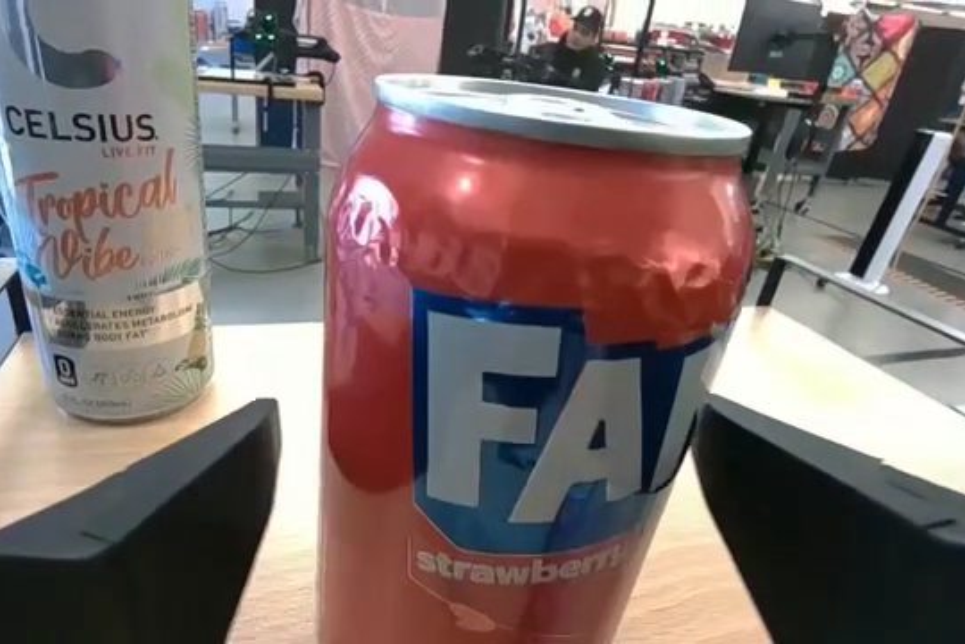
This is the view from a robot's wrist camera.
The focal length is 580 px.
1. How should I move — left/right, up/down — so the gripper aims at the red cola can at (540,235)?
0.3 centimetres to the right / 4.2 centimetres up.
